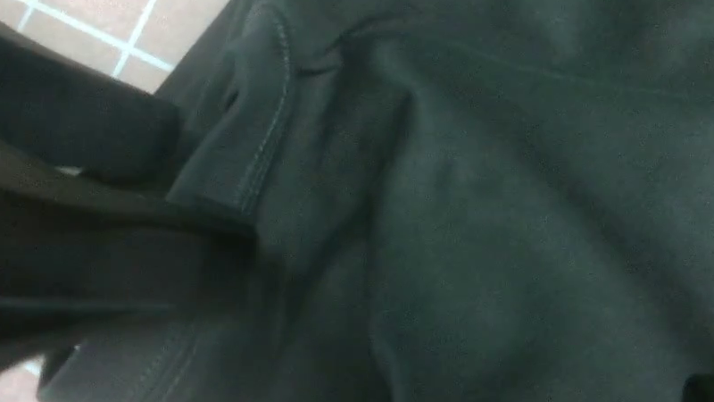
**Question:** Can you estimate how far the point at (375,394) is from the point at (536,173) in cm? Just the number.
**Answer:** 8.0

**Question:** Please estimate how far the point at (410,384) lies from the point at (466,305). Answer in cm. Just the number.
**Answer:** 2.7

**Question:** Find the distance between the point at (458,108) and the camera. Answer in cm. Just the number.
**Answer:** 24.2

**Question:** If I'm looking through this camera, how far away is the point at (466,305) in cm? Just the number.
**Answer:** 22.8

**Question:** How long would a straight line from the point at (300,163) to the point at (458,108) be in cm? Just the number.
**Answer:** 5.1

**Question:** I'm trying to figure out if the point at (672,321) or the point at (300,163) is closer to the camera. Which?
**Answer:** point at (672,321)

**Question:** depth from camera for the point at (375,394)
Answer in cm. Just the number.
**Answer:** 23.8

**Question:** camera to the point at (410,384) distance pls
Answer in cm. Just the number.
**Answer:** 22.7

